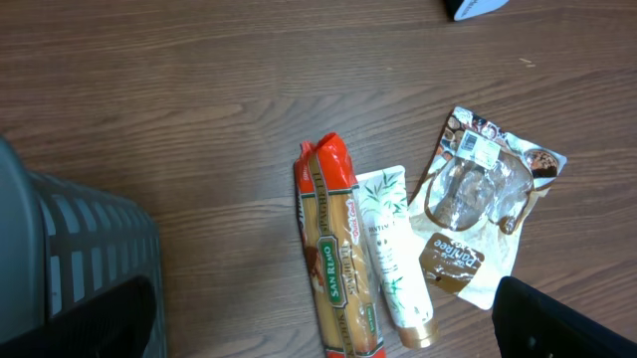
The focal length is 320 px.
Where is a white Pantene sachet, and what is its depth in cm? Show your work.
Location: (381, 197)
Edge pixels: (373, 264), (417, 255)
Size in the image = sqrt((417 - 373)^2 + (264 - 255)^2) = 45 px
Real size ≈ 5.2 cm
Distance = focal length * real size / size in the image = 320 * 5.2 / 45 = 37.0 cm
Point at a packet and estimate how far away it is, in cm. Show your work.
Location: (492, 173)
Edge pixels: (437, 284), (510, 133)
Size in the image = sqrt((510 - 437)^2 + (284 - 133)^2) = 168 px
Real size ≈ 23.1 cm
Distance = focal length * real size / size in the image = 320 * 23.1 / 168 = 44.0 cm
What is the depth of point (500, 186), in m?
0.425
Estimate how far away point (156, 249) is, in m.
0.355
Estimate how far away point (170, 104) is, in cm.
38.4
